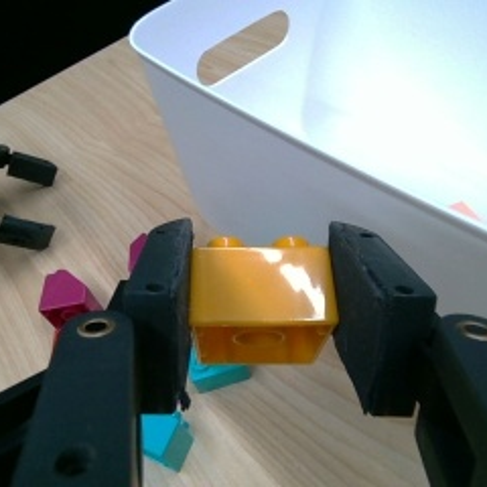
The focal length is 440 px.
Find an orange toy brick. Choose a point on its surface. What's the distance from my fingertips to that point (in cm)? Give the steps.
Where the fingertips would meet: pixel (258, 269), depth ≈ 11.2 cm
Orange toy brick: pixel (258, 303), depth ≈ 9.7 cm
Forward = object depth - fingertip depth = 9.7 - 11.2 = -1.5 cm
Right of the fingertips ≈ -0.1 cm
Down from the fingertips ≈ 0.7 cm
Total distance = √(forward² + right² + down²) = √((-1.5)² + (-0.1)² + 0.7²) = 1.7 cm
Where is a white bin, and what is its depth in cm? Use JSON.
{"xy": [406, 203], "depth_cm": 12.9}
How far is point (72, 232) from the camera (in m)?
0.367
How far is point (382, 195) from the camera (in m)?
0.136
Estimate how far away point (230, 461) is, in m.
0.228
